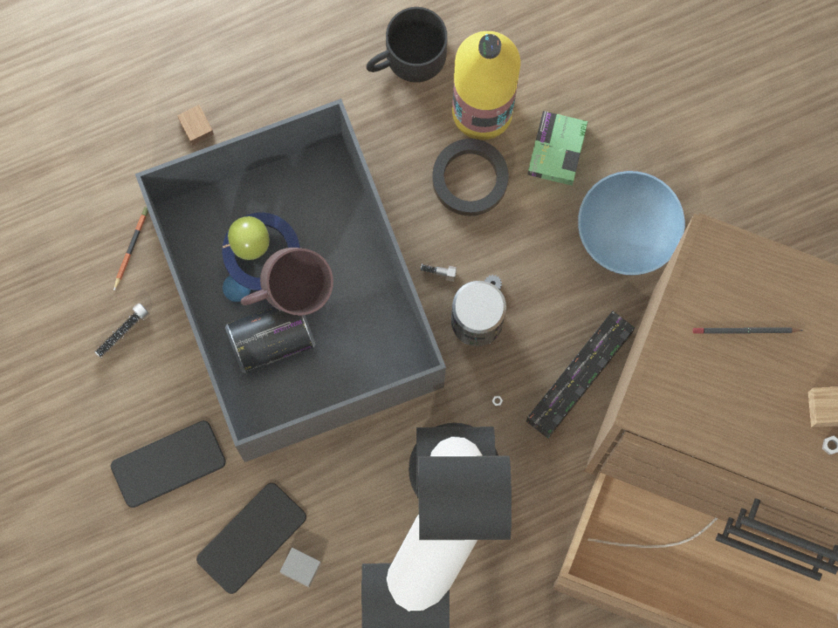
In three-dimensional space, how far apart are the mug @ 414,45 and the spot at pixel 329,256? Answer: Straight line: 0.3m.
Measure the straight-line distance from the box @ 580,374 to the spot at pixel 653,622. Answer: Around 0.4m.
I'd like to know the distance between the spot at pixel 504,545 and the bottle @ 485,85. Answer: ~0.6m
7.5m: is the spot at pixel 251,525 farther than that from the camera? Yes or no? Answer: no
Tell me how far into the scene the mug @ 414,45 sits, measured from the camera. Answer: 3.3m, roughly.
